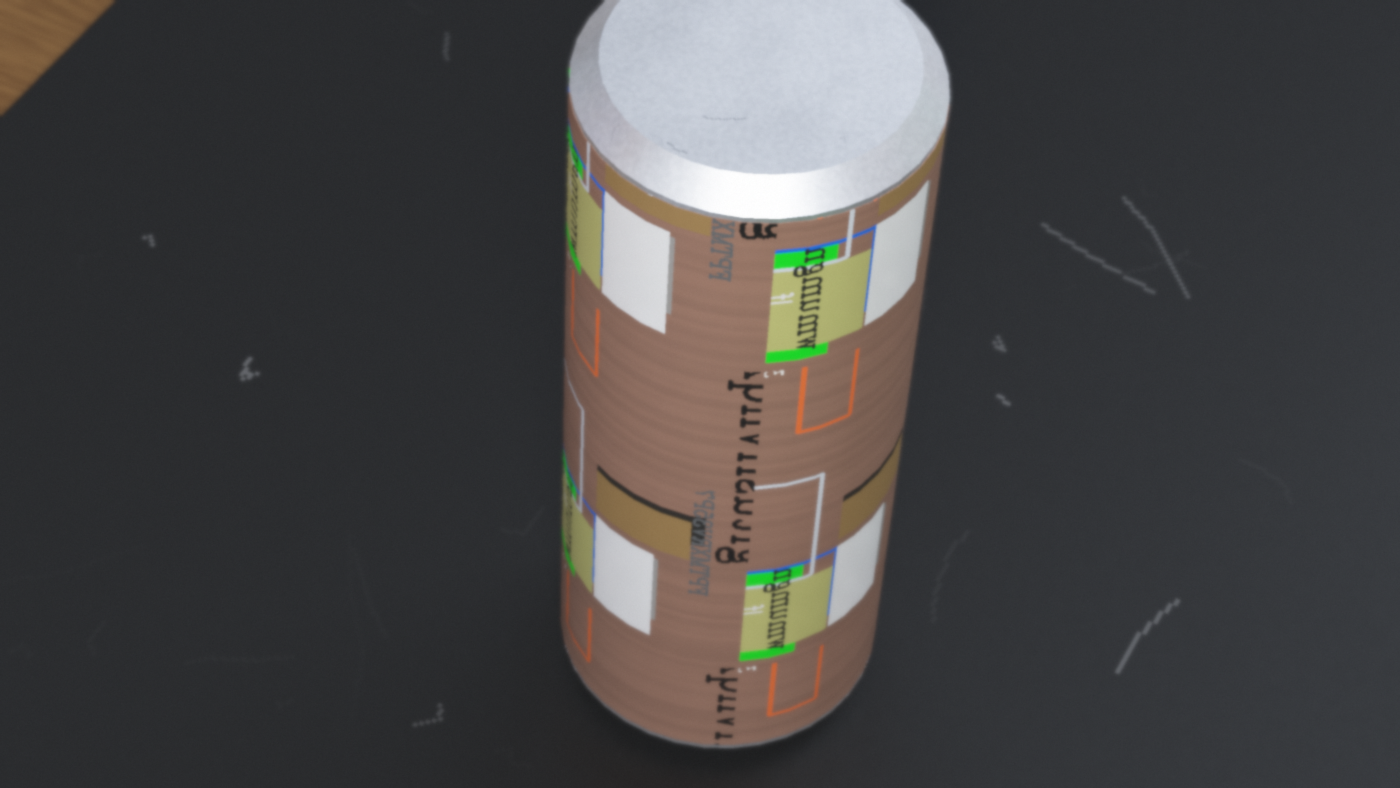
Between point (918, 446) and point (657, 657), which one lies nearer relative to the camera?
point (657, 657)

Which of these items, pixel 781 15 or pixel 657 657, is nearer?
pixel 781 15

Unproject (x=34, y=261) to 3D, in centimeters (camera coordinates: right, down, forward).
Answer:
(-12.3, -2.5, 59.1)

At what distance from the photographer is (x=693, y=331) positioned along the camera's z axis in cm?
44.6

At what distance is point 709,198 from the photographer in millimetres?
427

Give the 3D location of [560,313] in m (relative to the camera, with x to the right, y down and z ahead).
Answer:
(-0.026, -0.015, 0.588)

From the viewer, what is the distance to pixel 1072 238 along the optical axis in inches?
23.84

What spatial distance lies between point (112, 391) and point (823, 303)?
178 millimetres

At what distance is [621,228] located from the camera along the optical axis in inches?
17.28

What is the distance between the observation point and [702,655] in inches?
19.80

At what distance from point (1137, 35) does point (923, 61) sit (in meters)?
0.211

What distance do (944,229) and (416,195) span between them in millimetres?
100

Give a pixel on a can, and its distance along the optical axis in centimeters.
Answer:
(739, 349), 44.7 centimeters

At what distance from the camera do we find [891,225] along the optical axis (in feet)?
1.437

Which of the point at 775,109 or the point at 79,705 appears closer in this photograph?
the point at 775,109

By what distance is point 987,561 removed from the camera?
1.820ft

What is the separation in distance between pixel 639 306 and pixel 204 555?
133 mm

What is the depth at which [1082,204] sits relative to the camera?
0.612 metres
